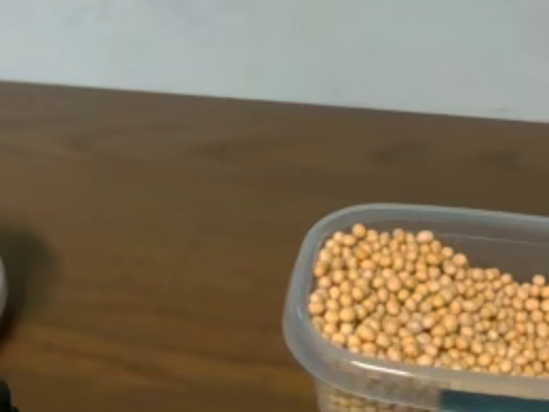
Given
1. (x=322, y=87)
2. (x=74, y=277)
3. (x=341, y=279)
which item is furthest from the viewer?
(x=322, y=87)

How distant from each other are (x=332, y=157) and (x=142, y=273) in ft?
0.614

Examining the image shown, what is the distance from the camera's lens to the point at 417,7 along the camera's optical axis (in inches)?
22.23

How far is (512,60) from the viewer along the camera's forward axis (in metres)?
0.574

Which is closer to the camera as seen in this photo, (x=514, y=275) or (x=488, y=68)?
(x=514, y=275)

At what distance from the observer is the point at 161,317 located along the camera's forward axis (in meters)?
0.375

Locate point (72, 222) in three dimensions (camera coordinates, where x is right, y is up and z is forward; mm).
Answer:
(-128, -11, 460)

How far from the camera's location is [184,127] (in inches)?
22.85

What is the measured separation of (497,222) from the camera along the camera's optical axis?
1.039 ft

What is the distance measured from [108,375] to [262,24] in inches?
13.90

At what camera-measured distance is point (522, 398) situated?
22.6cm

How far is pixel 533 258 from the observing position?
0.317 metres

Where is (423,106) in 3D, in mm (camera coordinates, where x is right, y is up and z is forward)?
(135, 90, 608)

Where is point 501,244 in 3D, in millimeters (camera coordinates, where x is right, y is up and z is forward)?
(109, -18, 318)

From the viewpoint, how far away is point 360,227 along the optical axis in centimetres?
31.6

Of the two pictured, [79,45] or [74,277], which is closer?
[74,277]

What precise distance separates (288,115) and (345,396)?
0.370 metres

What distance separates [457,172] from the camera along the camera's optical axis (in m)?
0.504

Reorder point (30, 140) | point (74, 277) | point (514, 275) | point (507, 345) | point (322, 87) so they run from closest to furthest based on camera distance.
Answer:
point (507, 345), point (514, 275), point (74, 277), point (30, 140), point (322, 87)

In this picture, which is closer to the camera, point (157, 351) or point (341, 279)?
point (341, 279)

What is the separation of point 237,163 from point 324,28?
0.502 ft

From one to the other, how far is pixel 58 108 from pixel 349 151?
26.2 cm

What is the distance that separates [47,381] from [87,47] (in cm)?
37.0
